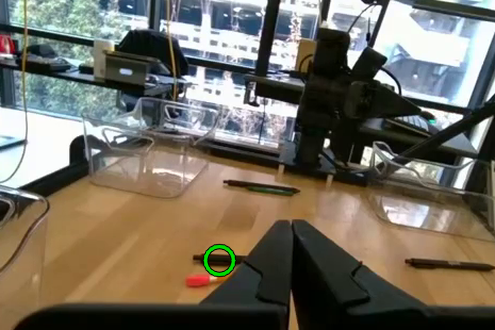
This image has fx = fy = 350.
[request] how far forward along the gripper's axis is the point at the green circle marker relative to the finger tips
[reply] About 27.2 centimeters
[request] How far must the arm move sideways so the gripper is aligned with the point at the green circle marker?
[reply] Left by 6.2 centimeters
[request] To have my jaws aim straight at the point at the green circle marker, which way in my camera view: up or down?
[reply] Down
